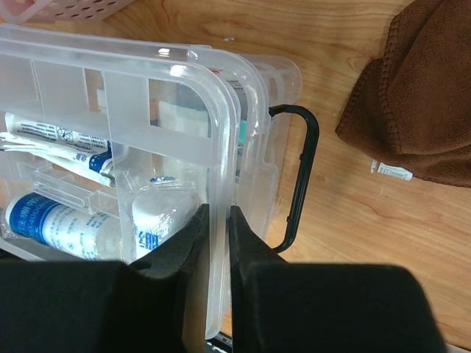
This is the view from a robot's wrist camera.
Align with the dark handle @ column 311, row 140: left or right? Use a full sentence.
From the hand's current position, the dark handle @ column 311, row 140 is to the right.

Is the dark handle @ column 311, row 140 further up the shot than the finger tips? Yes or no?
Yes.

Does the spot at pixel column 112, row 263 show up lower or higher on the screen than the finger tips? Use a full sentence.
In the picture, the spot at pixel column 112, row 263 appears lower than the finger tips.

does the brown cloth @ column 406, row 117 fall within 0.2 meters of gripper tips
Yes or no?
yes

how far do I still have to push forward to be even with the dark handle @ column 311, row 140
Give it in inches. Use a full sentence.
The approach-axis offset between the TCP and the dark handle @ column 311, row 140 is 1.9 inches.

